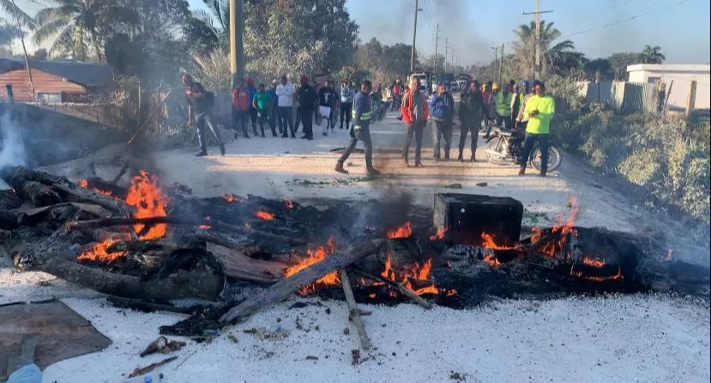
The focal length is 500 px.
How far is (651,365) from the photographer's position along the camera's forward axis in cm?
377

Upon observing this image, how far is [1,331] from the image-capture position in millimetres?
3908

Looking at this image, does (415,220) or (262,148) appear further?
(262,148)

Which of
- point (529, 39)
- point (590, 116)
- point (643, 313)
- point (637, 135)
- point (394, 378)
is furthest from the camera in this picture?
point (529, 39)

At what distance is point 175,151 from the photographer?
12.9 m

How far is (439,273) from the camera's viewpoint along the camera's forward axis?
17.4 ft

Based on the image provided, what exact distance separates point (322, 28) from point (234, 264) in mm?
21897

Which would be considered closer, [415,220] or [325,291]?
[325,291]

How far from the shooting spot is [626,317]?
14.8 feet

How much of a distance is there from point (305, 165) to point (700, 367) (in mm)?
8553

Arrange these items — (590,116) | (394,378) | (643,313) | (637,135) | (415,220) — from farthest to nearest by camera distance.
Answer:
(590,116)
(637,135)
(415,220)
(643,313)
(394,378)

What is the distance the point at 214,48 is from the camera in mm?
26625

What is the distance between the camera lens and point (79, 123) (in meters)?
12.3

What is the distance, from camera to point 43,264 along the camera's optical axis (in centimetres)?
477

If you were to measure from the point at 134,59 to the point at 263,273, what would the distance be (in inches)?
659

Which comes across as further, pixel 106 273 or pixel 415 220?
pixel 415 220

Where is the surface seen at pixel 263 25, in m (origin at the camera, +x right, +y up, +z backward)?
(-4.63, 8.37, -25.17)

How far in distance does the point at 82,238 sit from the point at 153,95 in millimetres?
8728

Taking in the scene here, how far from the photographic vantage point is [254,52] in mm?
25422

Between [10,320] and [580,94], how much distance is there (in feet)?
72.2

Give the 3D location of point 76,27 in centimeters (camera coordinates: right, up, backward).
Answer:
(-1615, 947, -2894)

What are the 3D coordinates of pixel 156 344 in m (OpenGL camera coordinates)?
(-1.49, -1.14, -3.73)

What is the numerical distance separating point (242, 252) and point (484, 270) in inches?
103
